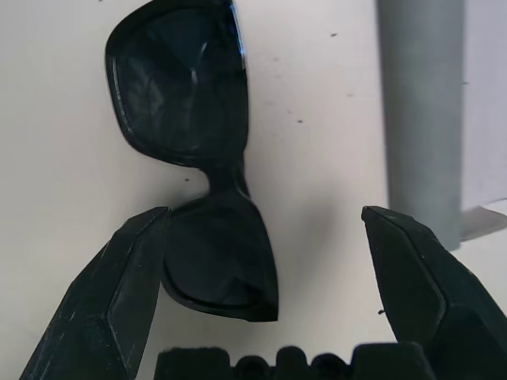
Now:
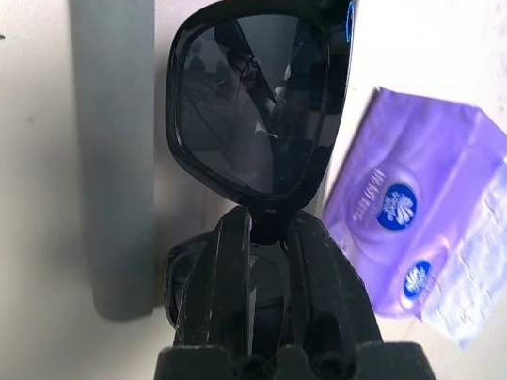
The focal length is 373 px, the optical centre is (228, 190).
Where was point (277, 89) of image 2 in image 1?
moved
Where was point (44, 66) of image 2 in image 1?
[365, 51]
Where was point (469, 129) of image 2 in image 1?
out of view
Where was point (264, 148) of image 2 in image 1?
moved
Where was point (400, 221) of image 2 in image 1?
out of view
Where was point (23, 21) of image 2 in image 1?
[352, 20]
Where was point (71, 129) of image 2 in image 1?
[382, 98]
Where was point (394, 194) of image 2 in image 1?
out of view
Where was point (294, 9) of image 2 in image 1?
on the gripper
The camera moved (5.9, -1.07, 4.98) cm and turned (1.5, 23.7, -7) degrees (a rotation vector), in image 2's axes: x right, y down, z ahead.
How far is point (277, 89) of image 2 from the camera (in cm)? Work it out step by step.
In image 1: it moved, so can't triangulate
Depth by eye ≈ 10.8 cm
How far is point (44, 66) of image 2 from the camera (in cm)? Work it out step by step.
In image 1: (365, 51)
Lens distortion: small
Without the rotation = (365, 51) rotated by (-1.5, -23.7, 7) degrees = (219, 78)
Parallax in x = 219 - 44 = 175 px
Pixels from centre = 219 - 228 = -9 px
Depth = (focal length · move right - pixels from centre · move ahead) / parallax = (373 · 5.9 - (-9) · 4.98) / 175 = (2200.7 - (-44.82)) / 175 = 2245.52 / 175 = 12.8 cm
